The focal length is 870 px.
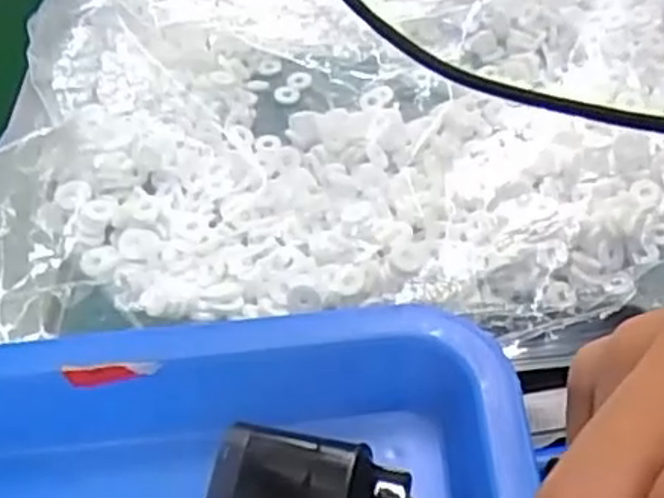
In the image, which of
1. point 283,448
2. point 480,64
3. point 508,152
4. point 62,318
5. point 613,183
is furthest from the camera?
point 480,64

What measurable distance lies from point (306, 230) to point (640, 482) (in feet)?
0.801

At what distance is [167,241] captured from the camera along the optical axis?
0.376 metres

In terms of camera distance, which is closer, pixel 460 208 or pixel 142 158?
pixel 460 208

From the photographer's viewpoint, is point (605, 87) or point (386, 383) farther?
point (605, 87)

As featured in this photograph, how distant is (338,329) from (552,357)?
0.074 m

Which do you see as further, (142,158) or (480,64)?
(480,64)

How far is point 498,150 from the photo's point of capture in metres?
0.411

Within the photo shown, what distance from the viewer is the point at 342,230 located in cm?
36.6

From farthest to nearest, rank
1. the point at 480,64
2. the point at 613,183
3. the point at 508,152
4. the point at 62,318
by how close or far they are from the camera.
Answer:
the point at 480,64, the point at 508,152, the point at 613,183, the point at 62,318

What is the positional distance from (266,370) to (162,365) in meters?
0.032

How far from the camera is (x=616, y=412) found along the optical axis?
15.2cm

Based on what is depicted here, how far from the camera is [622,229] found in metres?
0.352

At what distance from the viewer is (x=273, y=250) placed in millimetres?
370

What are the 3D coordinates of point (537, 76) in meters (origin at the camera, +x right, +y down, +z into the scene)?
(0.106, -0.089, 0.439)

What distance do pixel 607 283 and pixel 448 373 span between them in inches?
4.56

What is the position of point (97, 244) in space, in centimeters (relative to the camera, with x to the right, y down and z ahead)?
(-10.3, -0.2, 39.6)

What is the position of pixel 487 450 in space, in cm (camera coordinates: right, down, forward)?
(4.4, 5.7, 24.9)

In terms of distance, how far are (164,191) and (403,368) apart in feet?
0.586

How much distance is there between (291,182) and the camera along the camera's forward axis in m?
0.398

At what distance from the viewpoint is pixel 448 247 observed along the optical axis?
360mm

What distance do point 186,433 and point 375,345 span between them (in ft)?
0.224

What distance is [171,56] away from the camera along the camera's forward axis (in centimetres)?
45.0
